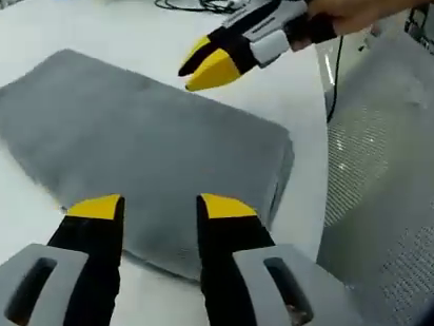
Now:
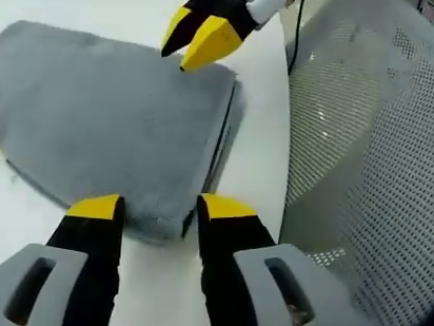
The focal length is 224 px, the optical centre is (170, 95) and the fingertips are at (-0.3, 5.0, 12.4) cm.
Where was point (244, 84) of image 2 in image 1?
[294, 142]
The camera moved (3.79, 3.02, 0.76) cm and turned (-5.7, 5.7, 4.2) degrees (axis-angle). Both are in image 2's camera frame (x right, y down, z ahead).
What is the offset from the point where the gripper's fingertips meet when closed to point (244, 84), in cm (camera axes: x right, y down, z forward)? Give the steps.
In image 1: (294, 142)
Lens distortion: too large to triangulate
Depth by eye ≈ 24.3 cm
Right of the camera ≈ 8.4 cm
Down from the camera ≈ -1.2 cm
Offset = (right, down, depth) − fingertips = (8.4, -1.2, 24.3) − (-0.3, 5.0, 12.4) = (8.7, -6.2, 11.9) cm
Would closing now pinch that exact spot? no
